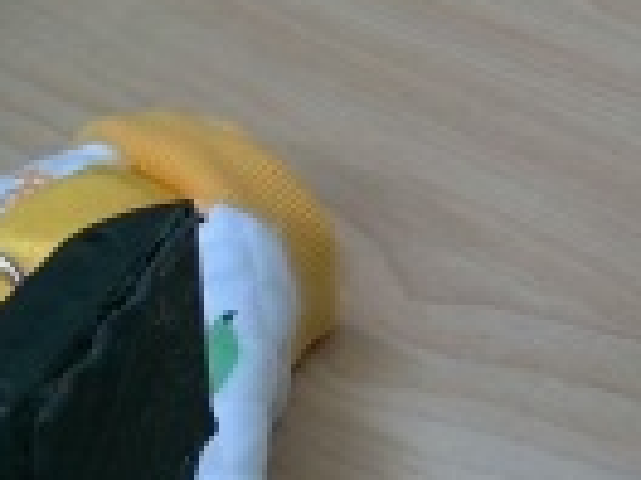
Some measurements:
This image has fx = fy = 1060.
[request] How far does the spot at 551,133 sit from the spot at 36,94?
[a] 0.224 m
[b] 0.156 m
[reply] [b] 0.156 m
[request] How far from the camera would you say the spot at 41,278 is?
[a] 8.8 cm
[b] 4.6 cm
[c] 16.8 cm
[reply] [a] 8.8 cm
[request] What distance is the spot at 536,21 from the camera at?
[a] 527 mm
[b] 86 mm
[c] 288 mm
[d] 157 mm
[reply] [c] 288 mm
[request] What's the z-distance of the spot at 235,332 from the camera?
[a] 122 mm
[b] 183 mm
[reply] [b] 183 mm
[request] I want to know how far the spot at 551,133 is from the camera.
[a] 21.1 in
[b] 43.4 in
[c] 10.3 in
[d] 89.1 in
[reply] [c] 10.3 in
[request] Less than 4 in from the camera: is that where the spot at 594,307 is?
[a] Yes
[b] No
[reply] [b] No
